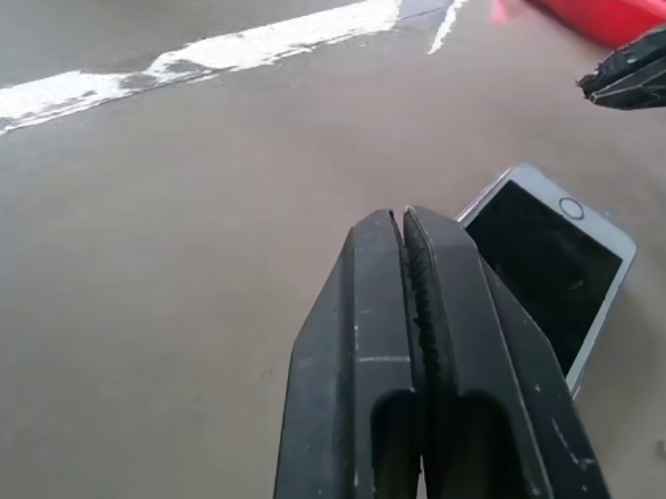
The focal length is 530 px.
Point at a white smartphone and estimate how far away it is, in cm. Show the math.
Position in the image: (558, 254)
Opposite edges: (507, 171), (604, 321)
Size in the image = √((604 − 507)² + (321 − 171)²) = 179 px
Real size ≈ 6.6 cm
Depth = focal length × real size / size in the image = 530 × 6.6 / 179 = 19.5 cm
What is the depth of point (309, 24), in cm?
28.4
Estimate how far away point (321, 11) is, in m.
0.301
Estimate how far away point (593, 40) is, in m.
0.416
